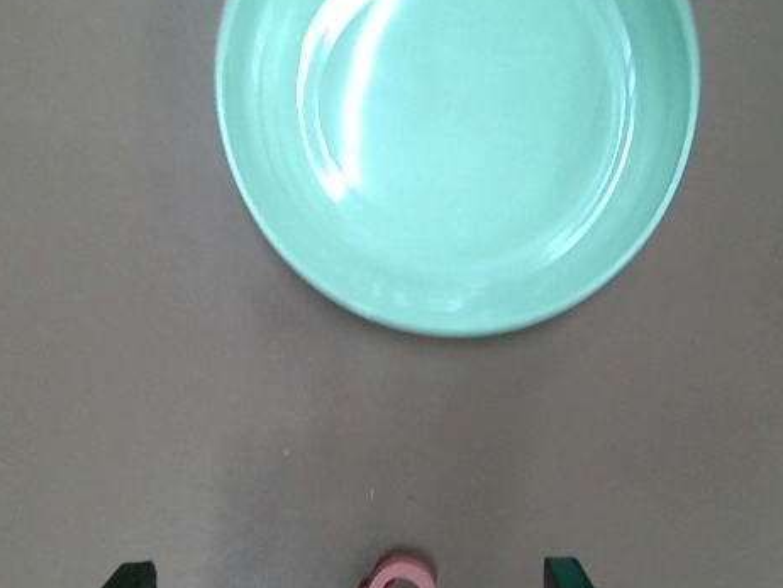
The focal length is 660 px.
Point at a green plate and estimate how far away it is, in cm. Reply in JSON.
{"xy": [458, 110], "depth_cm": 28.8}
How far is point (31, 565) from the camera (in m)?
0.31
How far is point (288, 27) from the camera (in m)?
0.28
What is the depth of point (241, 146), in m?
0.27
